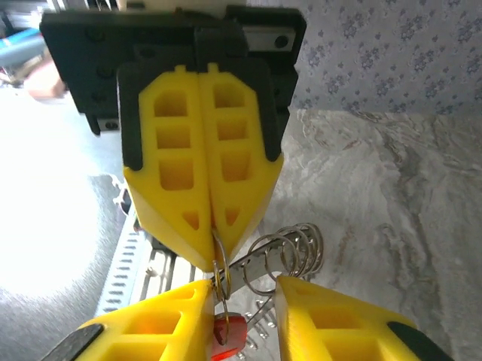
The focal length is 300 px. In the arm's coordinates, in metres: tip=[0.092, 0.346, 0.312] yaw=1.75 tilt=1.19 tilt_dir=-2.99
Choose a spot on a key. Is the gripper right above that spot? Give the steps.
Key: at (229, 335)
Going straight down, the gripper lands: below the image
Error right in the image ≈ -0.005 m
Error up in the image ≈ -0.011 m (as if seen from straight overhead; perspective puts the point's pixel above the landing spot)
Image right, in the arm's axes = (cos(yaw), sin(yaw)) = (cos(1.75), sin(1.75)) = (-0.178, 0.984)
Image up, in the arm's axes = (-sin(yaw), cos(yaw)) = (-0.984, -0.178)
Move = error right * image right + error up * image up = -0.005 * (-0.178, 0.984) + (-0.011) * (-0.984, -0.178) = (0.012, -0.003) m
New position = tip + move = (0.092, 0.346) + (0.012, -0.003) = (0.104, 0.343) m
Distance to move = sqrt(0.012^2 + (-0.003)^2) = 0.012 m
Lined up (within 0.02 m)? 0.012 < 0.02, so yes
